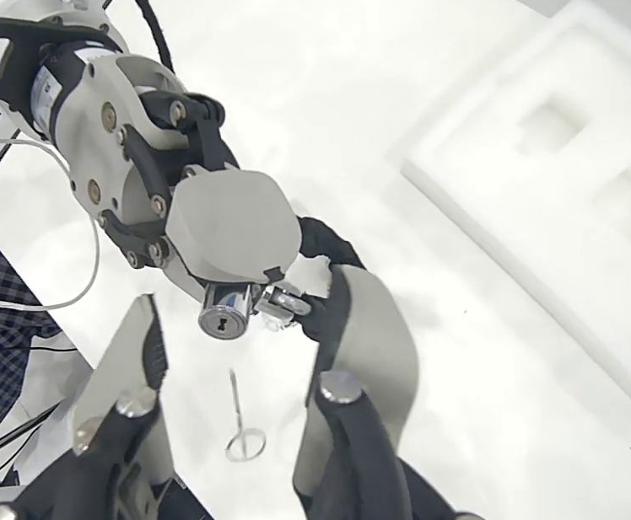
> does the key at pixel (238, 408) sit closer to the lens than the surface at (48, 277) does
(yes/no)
Yes.
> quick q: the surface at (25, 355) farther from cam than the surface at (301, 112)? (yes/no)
Yes.
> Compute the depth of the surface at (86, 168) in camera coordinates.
18.2 cm.
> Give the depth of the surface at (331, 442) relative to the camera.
8.0 cm.
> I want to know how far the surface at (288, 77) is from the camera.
47.2 cm.
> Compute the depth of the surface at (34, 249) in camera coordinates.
49.8 cm.
